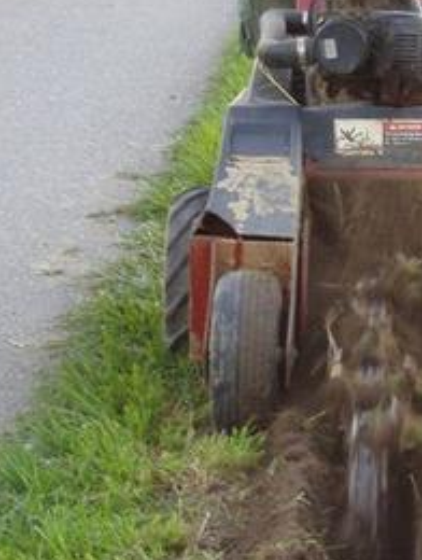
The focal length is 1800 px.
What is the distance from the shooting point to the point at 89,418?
4.76m

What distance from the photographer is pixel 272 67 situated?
15.8 feet

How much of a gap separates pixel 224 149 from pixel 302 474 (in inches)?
35.8

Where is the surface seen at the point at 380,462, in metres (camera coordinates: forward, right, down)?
(4.19, 0.39, 0.42)

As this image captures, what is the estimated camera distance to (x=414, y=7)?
15.2ft

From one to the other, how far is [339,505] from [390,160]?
95cm

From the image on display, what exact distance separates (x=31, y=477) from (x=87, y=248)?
2.07 metres

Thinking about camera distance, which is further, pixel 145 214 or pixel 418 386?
pixel 145 214

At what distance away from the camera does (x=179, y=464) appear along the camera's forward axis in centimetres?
442

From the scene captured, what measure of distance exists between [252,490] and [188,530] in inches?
9.8

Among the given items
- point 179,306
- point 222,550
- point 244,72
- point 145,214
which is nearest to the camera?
point 222,550

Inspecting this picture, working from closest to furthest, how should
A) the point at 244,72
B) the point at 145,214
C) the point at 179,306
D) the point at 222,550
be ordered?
the point at 222,550 → the point at 179,306 → the point at 145,214 → the point at 244,72

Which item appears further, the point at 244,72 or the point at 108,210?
the point at 244,72

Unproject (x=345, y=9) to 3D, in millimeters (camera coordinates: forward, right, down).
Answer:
(4624, 347, -699)

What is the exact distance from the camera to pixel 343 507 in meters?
4.20

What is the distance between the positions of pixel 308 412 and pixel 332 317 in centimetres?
28

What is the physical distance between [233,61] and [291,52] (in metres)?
4.46

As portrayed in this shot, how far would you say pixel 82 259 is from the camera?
630 cm

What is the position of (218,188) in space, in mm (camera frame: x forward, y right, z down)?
(4564, 19, -231)

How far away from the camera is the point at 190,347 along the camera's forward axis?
490 centimetres

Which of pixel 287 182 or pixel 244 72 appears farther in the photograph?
pixel 244 72

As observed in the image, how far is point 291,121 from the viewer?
467cm

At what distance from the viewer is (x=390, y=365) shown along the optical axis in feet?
14.5
